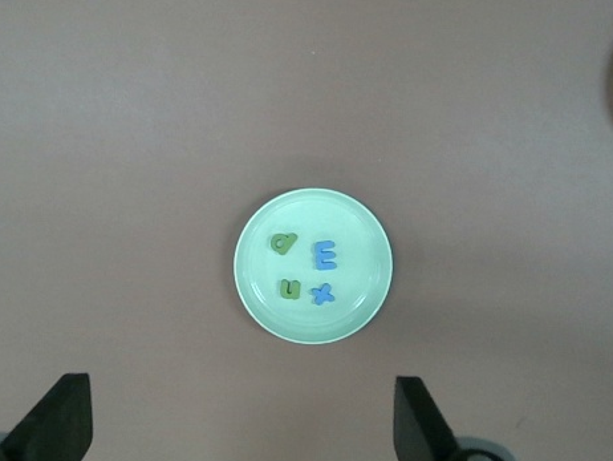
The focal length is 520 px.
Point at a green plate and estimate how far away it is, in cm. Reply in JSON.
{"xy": [313, 251], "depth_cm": 67.1}
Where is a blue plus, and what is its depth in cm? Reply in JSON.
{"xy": [321, 294], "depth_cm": 67.1}
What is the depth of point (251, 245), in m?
0.663
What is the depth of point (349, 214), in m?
0.663
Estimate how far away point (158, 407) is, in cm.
69.4
